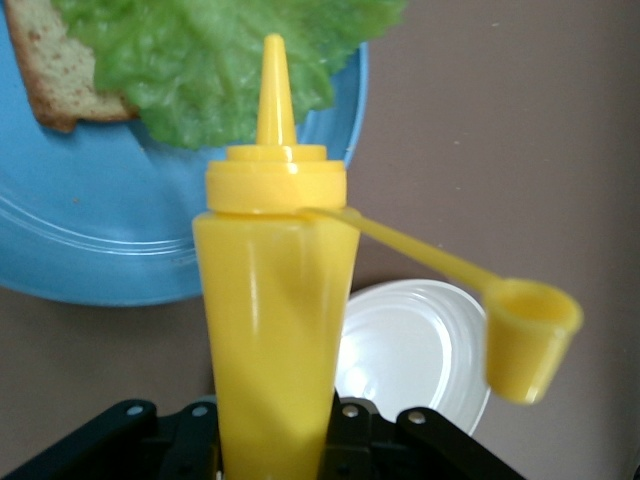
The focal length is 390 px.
distance between point [611, 292] and point [580, 133] (centimeters): 19.7
the bottle near [275, 300] to point [608, 31] straight line (centimeters): 35.7
depth at the bottle near [275, 300] (centimeters): 8.8
proximity winner point [91, 17] vs point [611, 292]: point [91, 17]
point [580, 133] camera range (centimeters): 31.6
point [47, 173] z distance from camera (centimeters): 16.2
depth order point [608, 31] vs point [166, 102] - farther: point [608, 31]
point [231, 183] distance to camera (centimeters): 8.8
